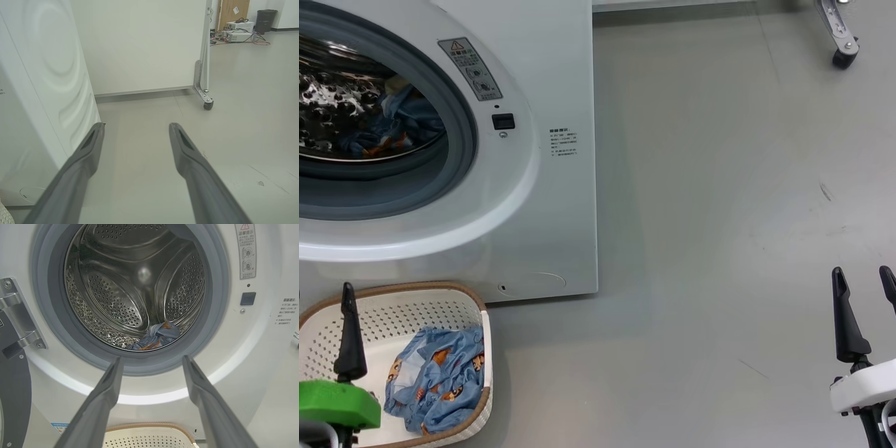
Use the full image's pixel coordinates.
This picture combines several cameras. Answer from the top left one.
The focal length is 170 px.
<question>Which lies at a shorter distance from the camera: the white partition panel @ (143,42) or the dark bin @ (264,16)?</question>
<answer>The white partition panel is closest.</answer>
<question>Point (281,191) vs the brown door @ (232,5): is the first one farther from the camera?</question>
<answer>nope</answer>
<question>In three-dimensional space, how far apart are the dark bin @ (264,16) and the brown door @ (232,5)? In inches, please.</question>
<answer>Roughly 25.0 inches in a straight line.</answer>
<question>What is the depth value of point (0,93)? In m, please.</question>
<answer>About 0.274 metres.</answer>
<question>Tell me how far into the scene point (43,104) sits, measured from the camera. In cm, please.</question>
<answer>It's about 35.6 centimetres away.</answer>
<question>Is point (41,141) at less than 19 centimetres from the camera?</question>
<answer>nope</answer>
